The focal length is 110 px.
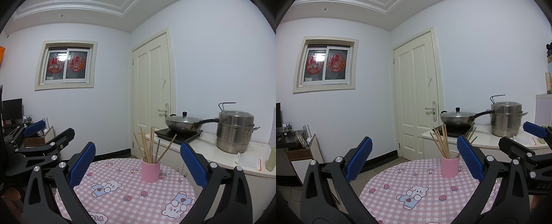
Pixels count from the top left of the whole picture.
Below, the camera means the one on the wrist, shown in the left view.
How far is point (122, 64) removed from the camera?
182.7 centimetres

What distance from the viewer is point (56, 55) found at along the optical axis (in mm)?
1237

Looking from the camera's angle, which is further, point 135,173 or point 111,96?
point 111,96

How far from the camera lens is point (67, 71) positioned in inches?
55.04

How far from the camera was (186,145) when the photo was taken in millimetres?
106

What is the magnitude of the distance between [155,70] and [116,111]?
95.0 centimetres

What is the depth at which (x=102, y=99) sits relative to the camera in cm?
168.6

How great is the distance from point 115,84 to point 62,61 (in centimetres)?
105.2

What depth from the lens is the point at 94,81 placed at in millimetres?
1592

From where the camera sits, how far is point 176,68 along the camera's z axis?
109.3 centimetres

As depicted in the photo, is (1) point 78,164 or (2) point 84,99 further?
(2) point 84,99

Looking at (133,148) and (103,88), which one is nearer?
(103,88)

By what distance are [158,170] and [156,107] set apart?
1086 millimetres

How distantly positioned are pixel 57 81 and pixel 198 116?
6.596 ft

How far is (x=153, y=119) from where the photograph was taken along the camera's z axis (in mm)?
1480

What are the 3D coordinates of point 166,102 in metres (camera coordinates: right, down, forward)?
(0.352, -0.122, 1.260)

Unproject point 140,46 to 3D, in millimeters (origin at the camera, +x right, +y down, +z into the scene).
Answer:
(60, -1140, 1596)
